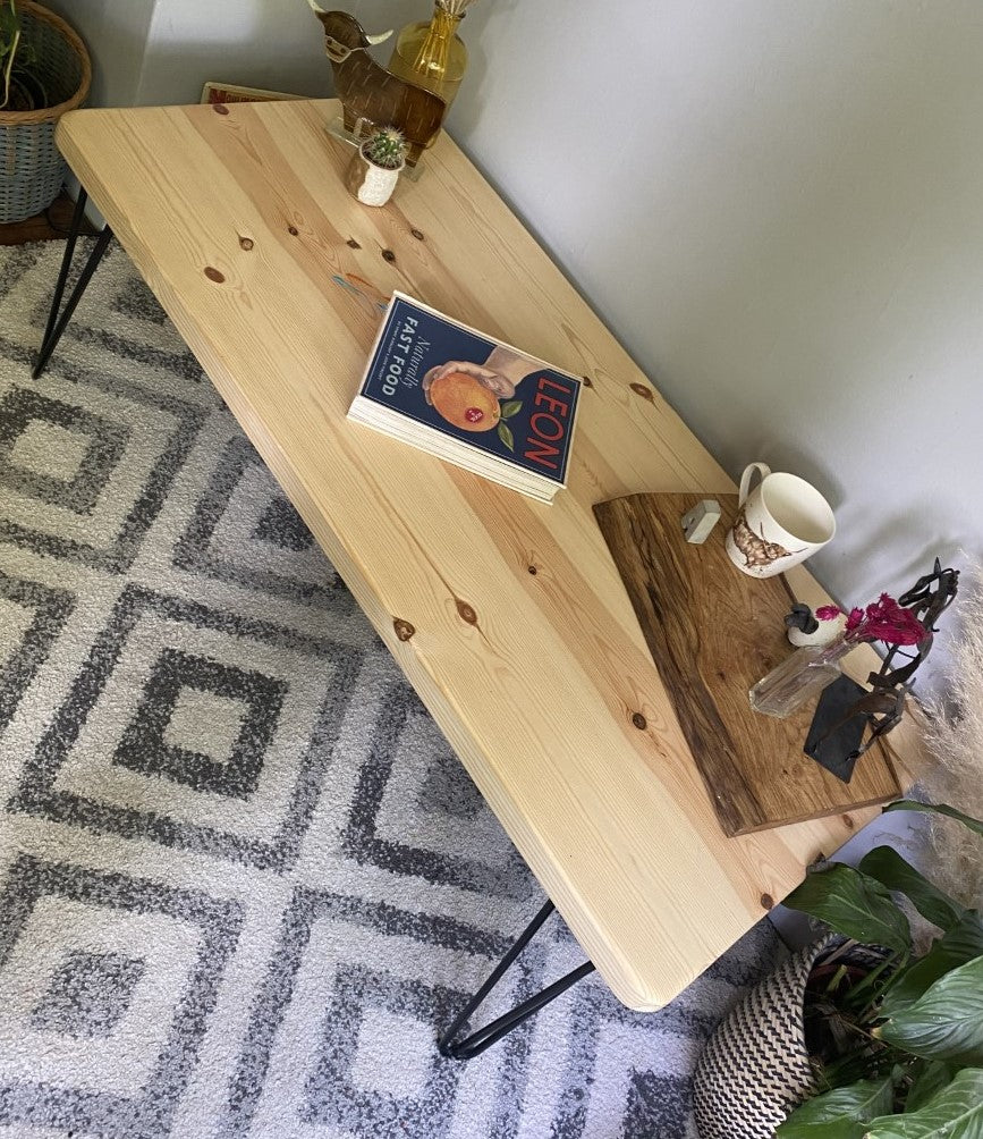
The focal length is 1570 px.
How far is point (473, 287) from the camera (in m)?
1.49
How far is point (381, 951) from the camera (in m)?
1.42
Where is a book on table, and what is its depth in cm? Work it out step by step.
Location: (468, 399)
Opposite edges: (373, 345), (569, 455)
Size in the image = √((569 - 373)² + (455 - 345)²) = 225 px
Physical size ≈ 19.3 cm
Depth = focal length · physical size / size in the image = 1570 · 19.3 / 225 = 134.7 cm
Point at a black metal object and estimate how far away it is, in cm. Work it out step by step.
Location: (881, 683)
Opposite edges: (824, 766), (956, 570)
Size in the image = √((956 - 824)² + (766 - 570)²) = 236 px
Physical size ≈ 19.2 cm
Depth = focal length · physical size / size in the image = 1570 · 19.2 / 236 = 127.7 cm
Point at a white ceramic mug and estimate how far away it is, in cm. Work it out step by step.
Location: (777, 523)
Opposite edges: (740, 571), (807, 483)
Size in the image = √((807 - 740)² + (571 - 483)²) = 111 px
Physical size ≈ 9.5 cm
Depth = focal length · physical size / size in the image = 1570 · 9.5 / 111 = 134.4 cm
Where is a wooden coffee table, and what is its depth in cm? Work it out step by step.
Location: (443, 525)
Opposite edges: (205, 108), (730, 942)
Size in the image = √((730 - 205)² + (942 - 108)²) = 985 px
Physical size ≈ 81.7 cm
Depth = focal length · physical size / size in the image = 1570 · 81.7 / 985 = 130.2 cm
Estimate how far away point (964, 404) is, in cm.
128.5
